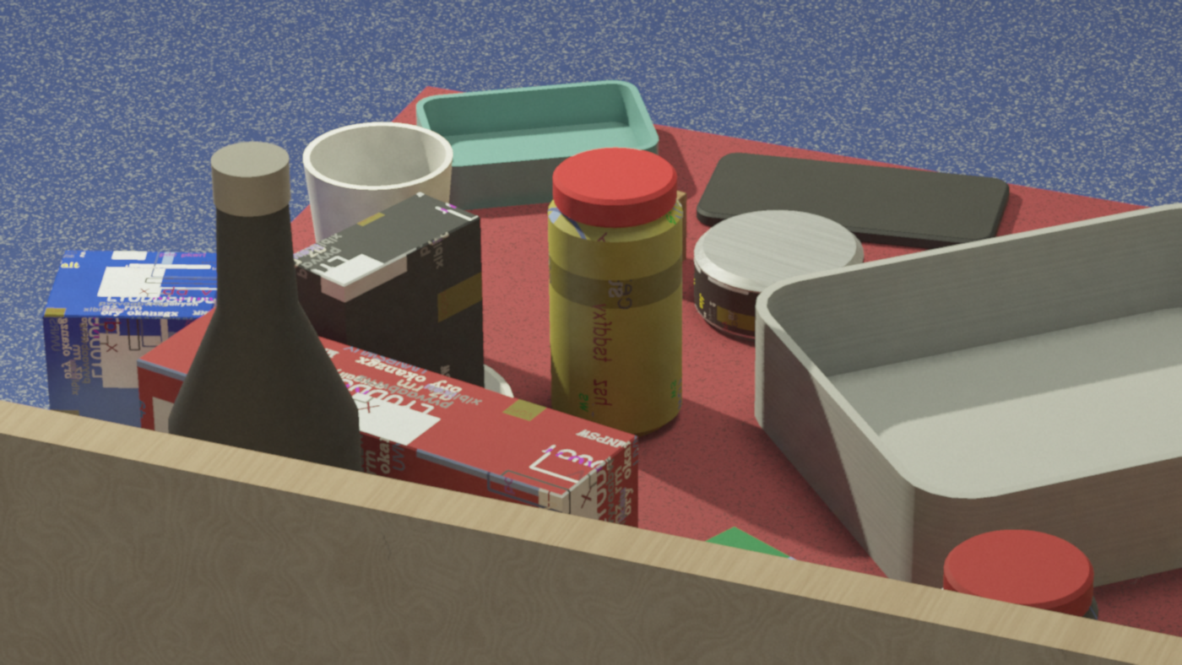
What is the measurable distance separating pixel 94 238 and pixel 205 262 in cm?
211.6

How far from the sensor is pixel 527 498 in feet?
5.667

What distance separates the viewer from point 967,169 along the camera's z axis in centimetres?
417.9

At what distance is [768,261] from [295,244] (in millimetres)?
260

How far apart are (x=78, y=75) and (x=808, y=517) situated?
2489mm

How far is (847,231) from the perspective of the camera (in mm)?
2172

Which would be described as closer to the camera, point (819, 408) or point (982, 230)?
point (819, 408)

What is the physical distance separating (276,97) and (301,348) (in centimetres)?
267.1

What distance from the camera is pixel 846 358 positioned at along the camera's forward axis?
2106 millimetres

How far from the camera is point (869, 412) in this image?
2.076 m

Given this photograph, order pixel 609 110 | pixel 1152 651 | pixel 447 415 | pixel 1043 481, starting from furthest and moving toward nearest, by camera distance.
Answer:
pixel 609 110 → pixel 1043 481 → pixel 447 415 → pixel 1152 651

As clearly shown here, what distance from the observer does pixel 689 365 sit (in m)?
2.124

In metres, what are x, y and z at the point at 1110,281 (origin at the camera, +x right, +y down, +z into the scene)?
(0.258, -0.025, 2.144)

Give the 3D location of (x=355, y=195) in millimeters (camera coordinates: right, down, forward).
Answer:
(-112, -65, 2057)

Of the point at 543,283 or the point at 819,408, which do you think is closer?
the point at 819,408

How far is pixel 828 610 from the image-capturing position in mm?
1391

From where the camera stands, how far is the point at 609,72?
4.376 meters
